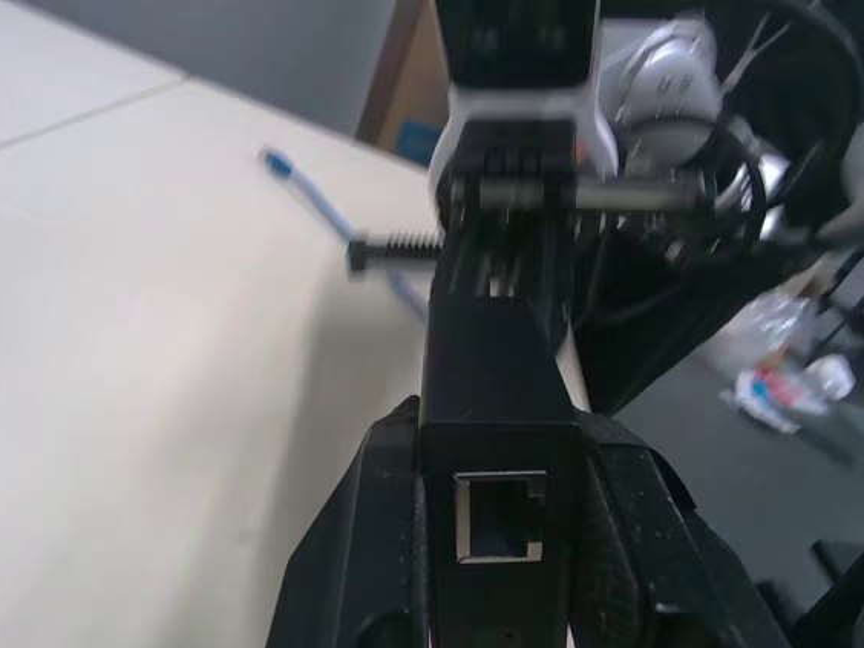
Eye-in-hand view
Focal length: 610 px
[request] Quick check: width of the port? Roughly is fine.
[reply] Roughly 0.01 m.
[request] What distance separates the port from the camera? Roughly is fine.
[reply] About 0.07 m.
